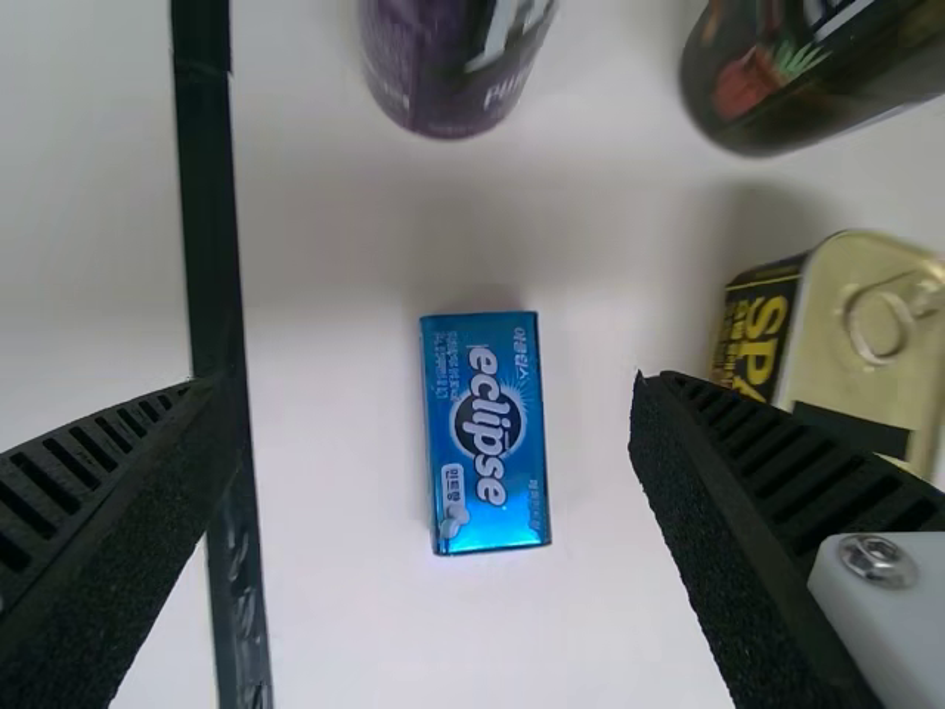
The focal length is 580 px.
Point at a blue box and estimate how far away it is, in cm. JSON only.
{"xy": [480, 358], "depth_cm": 18.5}
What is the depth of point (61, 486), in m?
0.078
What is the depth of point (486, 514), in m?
0.183
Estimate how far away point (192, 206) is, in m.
0.193
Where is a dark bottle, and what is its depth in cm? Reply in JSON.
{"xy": [783, 74], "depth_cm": 16.2}
